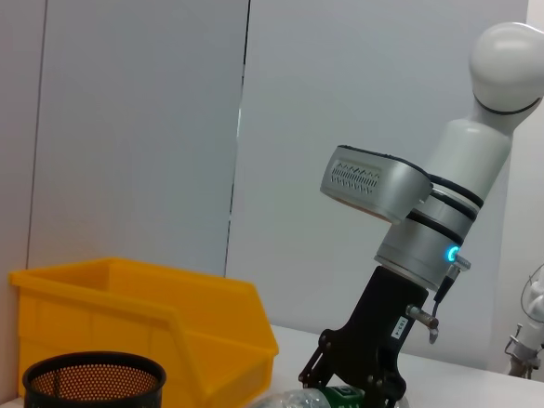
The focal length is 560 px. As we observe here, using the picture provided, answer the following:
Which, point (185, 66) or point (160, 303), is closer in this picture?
point (160, 303)

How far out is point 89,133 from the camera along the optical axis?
59.9 centimetres

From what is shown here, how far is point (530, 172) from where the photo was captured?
2386 millimetres

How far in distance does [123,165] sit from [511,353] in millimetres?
1733

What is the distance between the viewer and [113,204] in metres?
0.648

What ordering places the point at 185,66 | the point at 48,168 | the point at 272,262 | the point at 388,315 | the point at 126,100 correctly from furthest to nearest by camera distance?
the point at 272,262 → the point at 185,66 → the point at 126,100 → the point at 48,168 → the point at 388,315

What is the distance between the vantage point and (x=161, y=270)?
604mm

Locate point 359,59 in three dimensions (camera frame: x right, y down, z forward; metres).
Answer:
(0.128, -0.212, 0.829)

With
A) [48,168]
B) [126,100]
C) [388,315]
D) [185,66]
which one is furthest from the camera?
[185,66]

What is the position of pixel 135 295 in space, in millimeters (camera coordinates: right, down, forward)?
(-149, 99, 618)

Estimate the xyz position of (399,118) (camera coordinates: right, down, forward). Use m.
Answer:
(0.182, -0.122, 0.811)

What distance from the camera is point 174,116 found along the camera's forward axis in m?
0.738

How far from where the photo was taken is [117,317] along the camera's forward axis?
1.550 ft

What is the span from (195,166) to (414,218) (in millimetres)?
403

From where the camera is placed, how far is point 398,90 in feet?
2.660

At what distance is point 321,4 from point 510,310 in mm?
1966

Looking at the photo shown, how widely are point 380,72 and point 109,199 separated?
426 mm

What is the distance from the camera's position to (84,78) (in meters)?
0.583

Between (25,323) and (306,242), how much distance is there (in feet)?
1.452

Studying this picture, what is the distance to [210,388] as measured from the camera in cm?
44.1

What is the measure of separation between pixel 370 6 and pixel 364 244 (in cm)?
34.5

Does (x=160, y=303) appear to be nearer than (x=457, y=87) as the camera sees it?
Yes

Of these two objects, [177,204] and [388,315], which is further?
[177,204]
